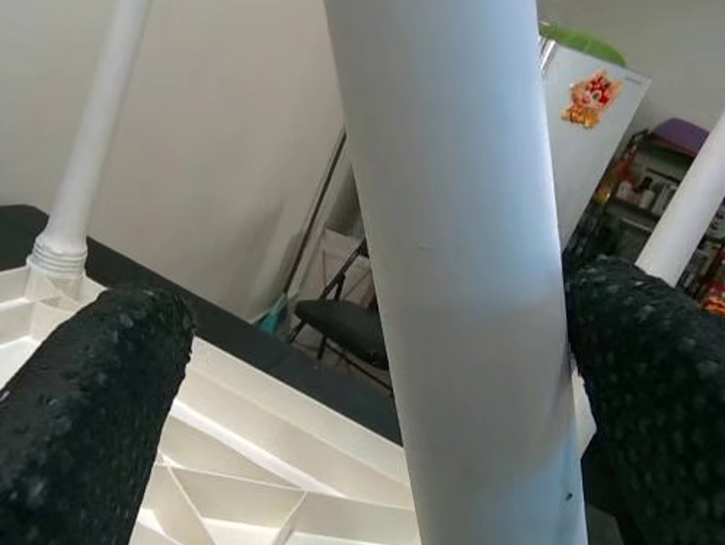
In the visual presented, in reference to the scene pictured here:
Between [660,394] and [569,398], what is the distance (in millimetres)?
24

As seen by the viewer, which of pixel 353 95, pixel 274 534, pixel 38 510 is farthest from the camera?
pixel 274 534

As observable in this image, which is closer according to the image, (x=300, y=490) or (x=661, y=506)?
(x=661, y=506)

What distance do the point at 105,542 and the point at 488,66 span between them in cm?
7.2

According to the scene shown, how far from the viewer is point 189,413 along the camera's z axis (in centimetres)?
46.2

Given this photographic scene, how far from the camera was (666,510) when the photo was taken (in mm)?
70

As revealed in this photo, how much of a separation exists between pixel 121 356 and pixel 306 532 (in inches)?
14.38

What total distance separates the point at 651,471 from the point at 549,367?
2.1 cm

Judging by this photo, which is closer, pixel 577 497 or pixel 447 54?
pixel 447 54

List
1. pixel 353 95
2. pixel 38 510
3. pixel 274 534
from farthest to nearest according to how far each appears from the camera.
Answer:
1. pixel 274 534
2. pixel 353 95
3. pixel 38 510

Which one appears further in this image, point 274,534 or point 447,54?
point 274,534

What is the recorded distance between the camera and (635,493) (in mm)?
76

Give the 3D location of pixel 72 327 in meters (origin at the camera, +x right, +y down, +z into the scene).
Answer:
(-0.038, 0.007, 0.076)

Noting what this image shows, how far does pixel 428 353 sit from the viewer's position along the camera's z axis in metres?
0.087

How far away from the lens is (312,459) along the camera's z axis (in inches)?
18.19

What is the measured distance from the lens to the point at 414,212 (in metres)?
0.080

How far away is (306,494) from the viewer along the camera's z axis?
1.300 ft

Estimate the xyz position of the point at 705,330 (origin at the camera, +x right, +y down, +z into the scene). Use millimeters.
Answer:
(41, 7, 74)

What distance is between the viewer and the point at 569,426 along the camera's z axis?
0.319 feet

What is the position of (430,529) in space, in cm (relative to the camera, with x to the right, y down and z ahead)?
(1.1, 4.1, 9.8)

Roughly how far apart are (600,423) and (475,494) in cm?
2.2

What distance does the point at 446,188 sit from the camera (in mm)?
78
